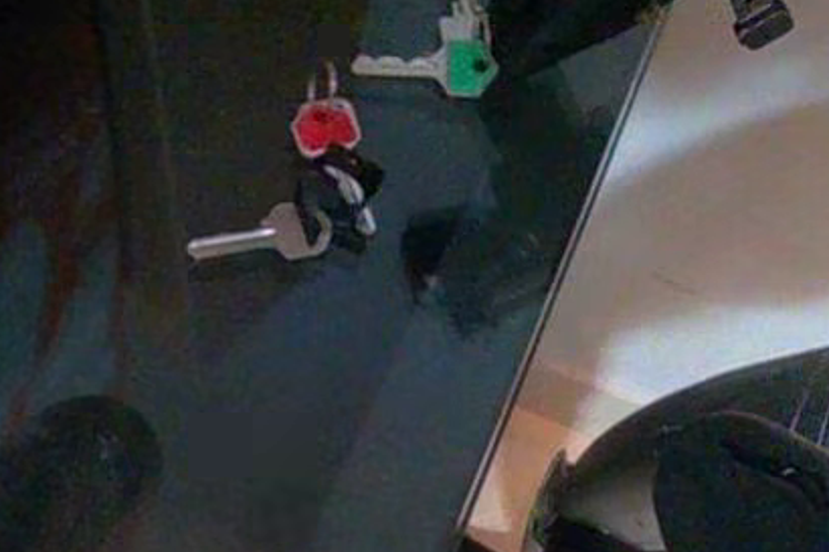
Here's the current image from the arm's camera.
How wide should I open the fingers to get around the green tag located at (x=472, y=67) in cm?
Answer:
about 2cm
